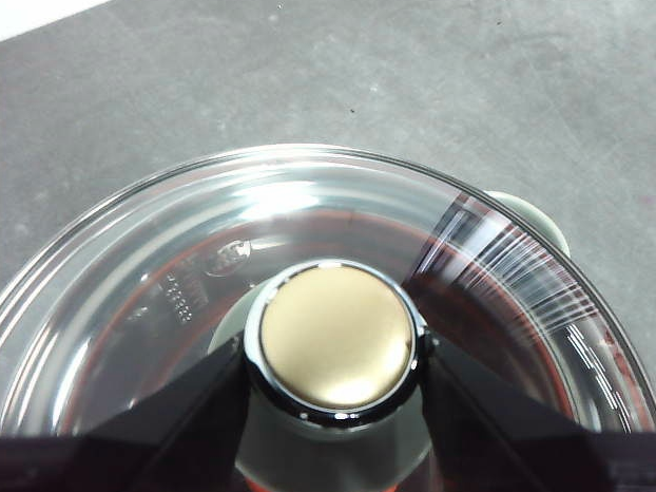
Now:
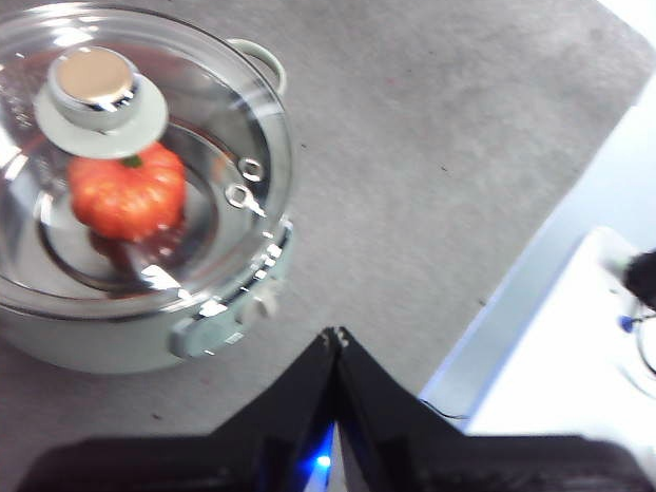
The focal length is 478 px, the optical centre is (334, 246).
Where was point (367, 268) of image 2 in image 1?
out of view
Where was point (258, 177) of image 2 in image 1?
hidden
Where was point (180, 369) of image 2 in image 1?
out of view
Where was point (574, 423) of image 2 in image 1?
out of view
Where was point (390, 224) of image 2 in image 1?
out of view
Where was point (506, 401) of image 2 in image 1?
out of view
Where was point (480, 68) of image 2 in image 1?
out of view
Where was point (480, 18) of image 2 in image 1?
out of view
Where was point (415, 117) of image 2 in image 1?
out of view
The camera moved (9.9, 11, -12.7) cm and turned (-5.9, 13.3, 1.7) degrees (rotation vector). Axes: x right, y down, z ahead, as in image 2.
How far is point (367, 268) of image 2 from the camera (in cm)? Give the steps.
Same point in image 1: out of view, so can't triangulate
Estimated depth ≈ 47.6 cm
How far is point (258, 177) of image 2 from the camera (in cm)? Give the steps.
Same point in image 1: hidden, so can't triangulate
Estimated depth ≈ 37.1 cm
